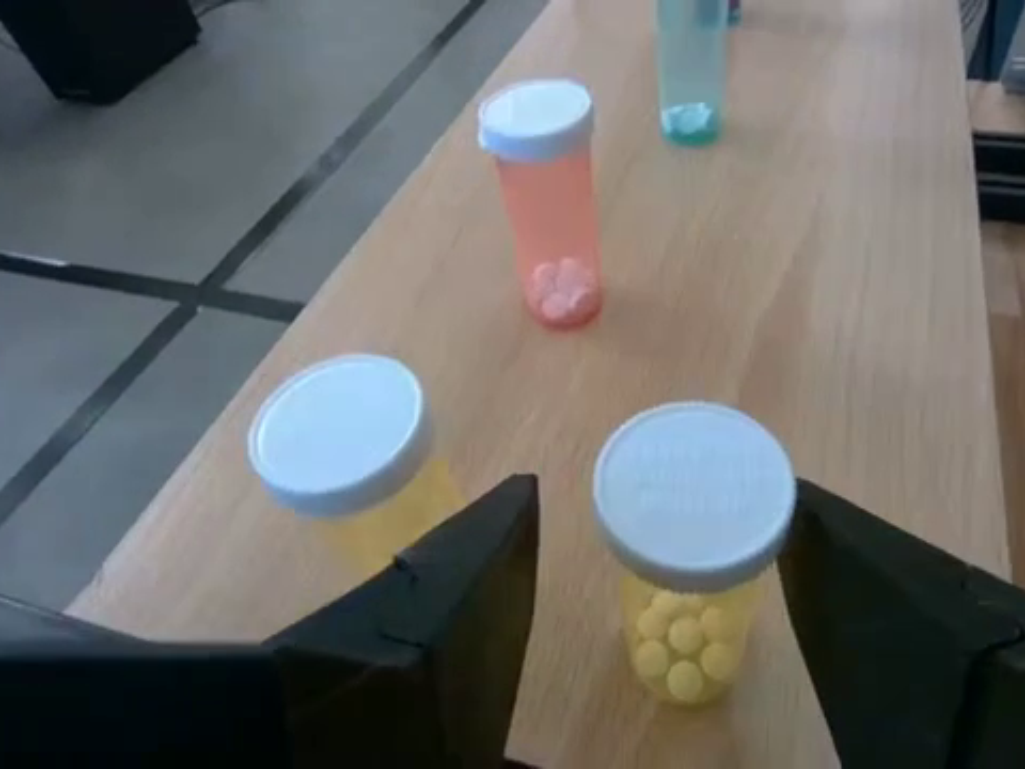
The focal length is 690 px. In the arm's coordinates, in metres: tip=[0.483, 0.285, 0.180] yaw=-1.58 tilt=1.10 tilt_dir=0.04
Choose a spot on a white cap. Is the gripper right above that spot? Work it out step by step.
White cap: pixel (692, 490)
Going straight down, the gripper lands at: (670, 511)
Gap right in the picture ≈ 0.003 m
Gap up in the picture ≈ -0.011 m (measured in the arm's xy plane; from this camera angle, the point appears above the landing spot)
Picture right, in the arm's axes = (cos(yaw), sin(yaw)) = (cos(-1.58), sin(-1.58)) = (-0.009, -1.000)
Picture up, in the arm's axes = (-sin(yaw), cos(yaw)) = (1.000, -0.009)
Move = gap right × picture right + gap up × picture up = 0.003 × (-0.009, -1.000) + (-0.011) × (1.000, -0.009) = (-0.011, -0.003) m
Goal = tip + move = (0.483, 0.285) + (-0.011, -0.003) = (0.472, 0.282) m
Distance to move = √((-0.011)² + (-0.003)²) = 0.011 m
Lined up (within 0.02 m)? 0.011 < 0.02, so yes
